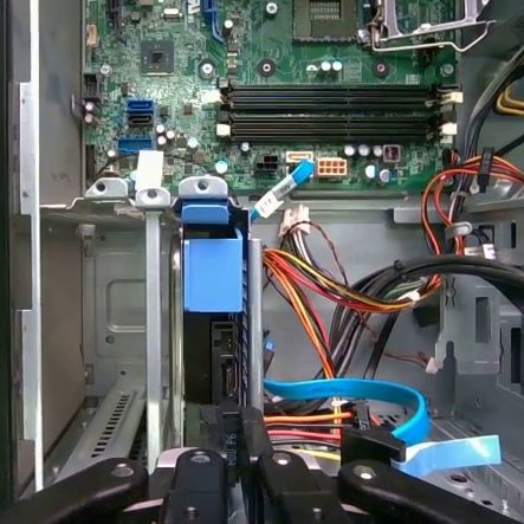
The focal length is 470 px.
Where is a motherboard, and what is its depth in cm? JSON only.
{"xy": [235, 65], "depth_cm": 30.8}
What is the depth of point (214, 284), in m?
0.168
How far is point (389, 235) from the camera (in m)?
0.321
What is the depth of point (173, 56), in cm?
30.8
